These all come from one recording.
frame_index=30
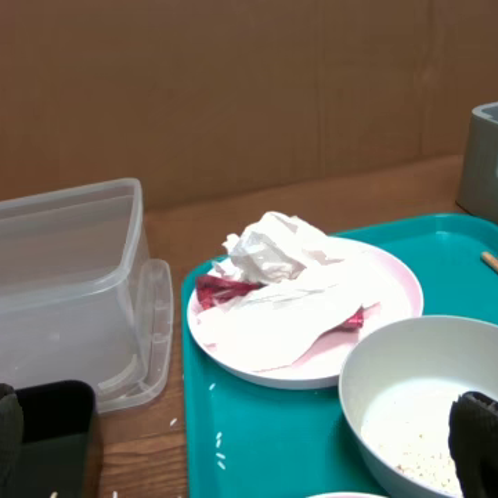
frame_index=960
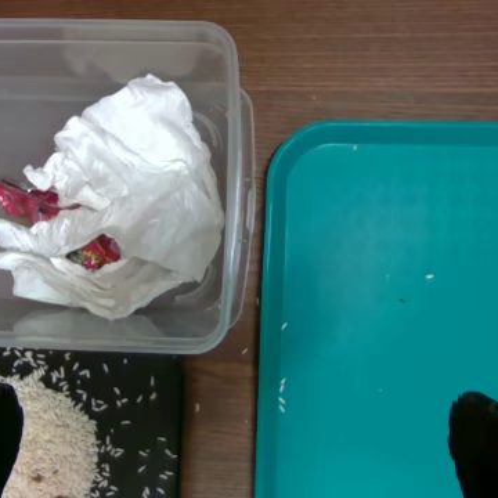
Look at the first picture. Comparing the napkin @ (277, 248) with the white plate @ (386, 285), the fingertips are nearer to the napkin.
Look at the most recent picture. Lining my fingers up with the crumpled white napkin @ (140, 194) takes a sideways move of 6.9 centimetres left.
